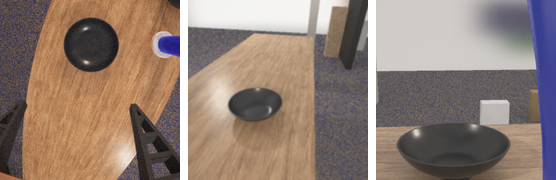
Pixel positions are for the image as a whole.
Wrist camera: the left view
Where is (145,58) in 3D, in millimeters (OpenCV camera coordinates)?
(186, -102, 410)

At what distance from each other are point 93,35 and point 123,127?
35.0 cm

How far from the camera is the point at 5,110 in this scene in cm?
128.9

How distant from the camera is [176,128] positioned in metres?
1.269

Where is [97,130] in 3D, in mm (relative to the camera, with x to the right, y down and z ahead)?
(26, 159, 505)

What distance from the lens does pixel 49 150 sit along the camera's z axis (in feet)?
1.823

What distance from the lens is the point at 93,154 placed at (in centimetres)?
54.9

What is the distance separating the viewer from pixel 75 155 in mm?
556

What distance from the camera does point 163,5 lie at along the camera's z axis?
0.345m

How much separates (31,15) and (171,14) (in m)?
1.086

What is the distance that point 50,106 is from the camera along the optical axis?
0.481 m

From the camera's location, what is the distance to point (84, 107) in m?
0.476
